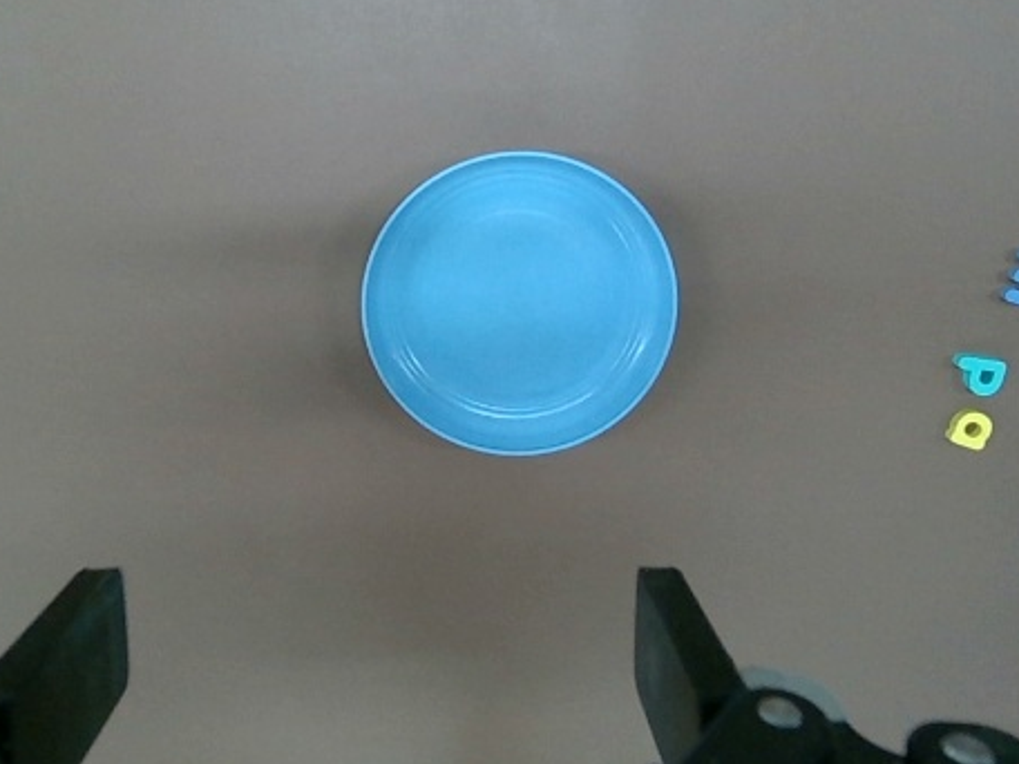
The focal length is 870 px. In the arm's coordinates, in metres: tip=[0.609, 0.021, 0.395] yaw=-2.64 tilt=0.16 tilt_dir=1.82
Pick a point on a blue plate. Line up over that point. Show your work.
Blue plate: at (517, 284)
Spot straight below the gripper: (444, 211)
Gap right in the picture ~ 0.046 m
Gap up in the picture ~ -0.049 m
Picture right, in the arm's axes = (cos(yaw), sin(yaw)) = (cos(-2.64), sin(-2.64)) = (-0.877, -0.481)
Picture up, in the arm's axes = (-sin(yaw), cos(yaw)) = (0.481, -0.877)
Move = gap right * picture right + gap up * picture up = 0.046 * (-0.877, -0.481) + (-0.049) * (0.481, -0.877) = (-0.064, 0.021) m
New position = tip + move = (0.609, 0.021) + (-0.064, 0.021) = (0.545, 0.042) m
Distance to move = sqrt((-0.064)**2 + 0.021**2) = 0.067 m
Lined up before the move (within 0.02 m)? 0.067 >= 0.02, so no
